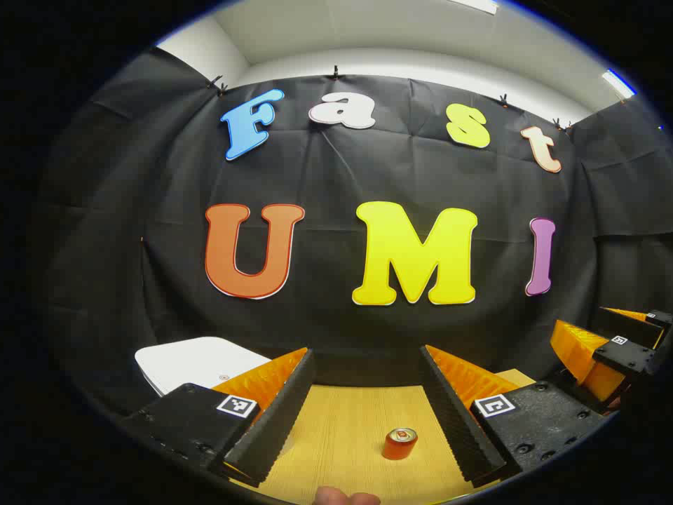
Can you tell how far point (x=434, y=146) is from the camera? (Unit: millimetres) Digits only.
581
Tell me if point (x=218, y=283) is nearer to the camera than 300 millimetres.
Nope.
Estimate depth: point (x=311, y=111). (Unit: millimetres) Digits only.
637
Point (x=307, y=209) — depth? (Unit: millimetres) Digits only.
594
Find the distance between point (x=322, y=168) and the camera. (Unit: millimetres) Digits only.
607
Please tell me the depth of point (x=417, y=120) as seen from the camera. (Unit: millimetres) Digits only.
593
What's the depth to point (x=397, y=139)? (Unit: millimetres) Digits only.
595
